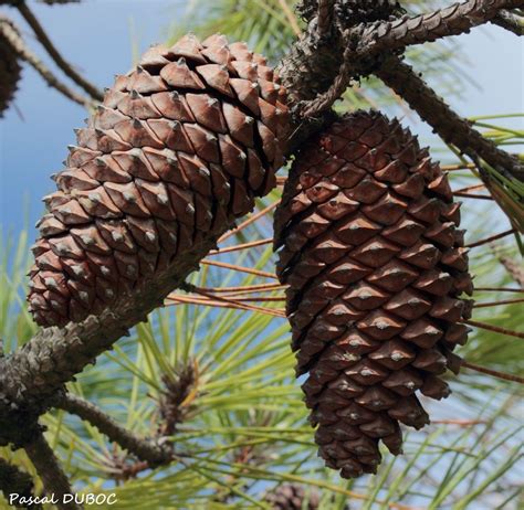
The pine branch at [116, 431] sits 57 cm from the camera.
The distance separating the brown seed cone at [371, 284] and the pine branch at [116, 431] is roughly 18 cm.
A gripper closing on the brown seed cone at [371, 284] needs an opening of about 7 cm.
Lengthwise, the brown seed cone at [371, 284] comes in at around 13 cm.
Relative to the camera, the brown seed cone at [371, 284] sits at a depth of 44 cm.
